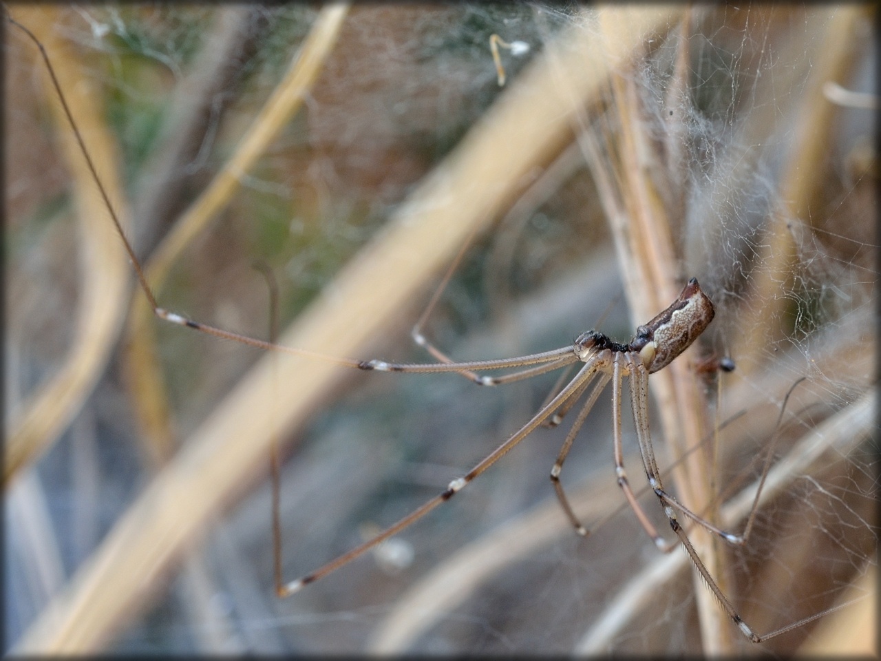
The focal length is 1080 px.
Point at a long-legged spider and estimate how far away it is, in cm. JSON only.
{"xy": [593, 370], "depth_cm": 4.6}
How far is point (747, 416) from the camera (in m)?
0.051
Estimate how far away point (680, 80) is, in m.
0.041
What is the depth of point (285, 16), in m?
0.061
